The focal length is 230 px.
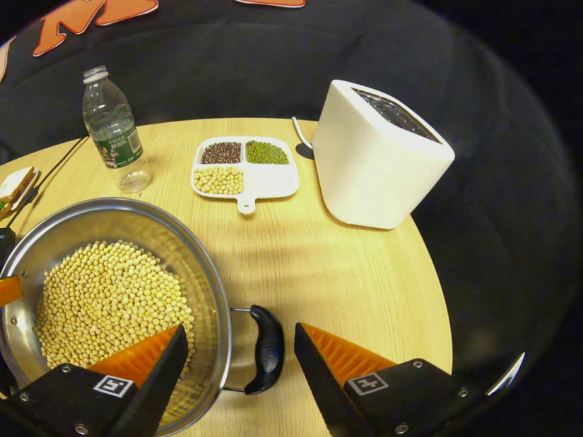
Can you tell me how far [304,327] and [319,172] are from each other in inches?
10.80

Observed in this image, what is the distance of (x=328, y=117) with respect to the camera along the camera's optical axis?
32.6cm

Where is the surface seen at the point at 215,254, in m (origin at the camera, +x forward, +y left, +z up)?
(0.252, 0.089, -0.048)

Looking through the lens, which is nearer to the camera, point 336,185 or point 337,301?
point 337,301

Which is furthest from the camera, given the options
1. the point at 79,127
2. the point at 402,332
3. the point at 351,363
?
the point at 79,127

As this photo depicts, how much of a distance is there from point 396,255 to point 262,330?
0.723 feet

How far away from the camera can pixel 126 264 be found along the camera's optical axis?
0.202 m

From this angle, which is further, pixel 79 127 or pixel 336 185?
pixel 79 127

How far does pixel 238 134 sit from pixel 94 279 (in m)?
0.401

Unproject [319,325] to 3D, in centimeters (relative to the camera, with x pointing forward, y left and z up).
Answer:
(21.8, -3.5, -12.7)

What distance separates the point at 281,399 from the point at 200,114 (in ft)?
2.293

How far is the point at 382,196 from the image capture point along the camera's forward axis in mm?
263

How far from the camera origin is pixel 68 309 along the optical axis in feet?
0.460

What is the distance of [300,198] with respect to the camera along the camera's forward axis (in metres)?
0.337

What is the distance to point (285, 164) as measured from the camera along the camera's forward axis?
35.2 centimetres

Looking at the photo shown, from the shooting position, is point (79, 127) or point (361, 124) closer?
point (361, 124)

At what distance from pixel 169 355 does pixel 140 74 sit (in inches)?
26.06

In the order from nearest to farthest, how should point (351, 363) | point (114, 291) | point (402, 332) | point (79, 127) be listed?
point (351, 363), point (114, 291), point (402, 332), point (79, 127)

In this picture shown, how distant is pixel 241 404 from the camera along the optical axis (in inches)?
5.72

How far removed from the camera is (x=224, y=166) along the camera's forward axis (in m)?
0.325

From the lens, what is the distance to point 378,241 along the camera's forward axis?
31.3 cm

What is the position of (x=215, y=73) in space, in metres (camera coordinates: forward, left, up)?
(0.447, 0.164, 0.432)

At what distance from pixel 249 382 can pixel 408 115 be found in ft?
1.417
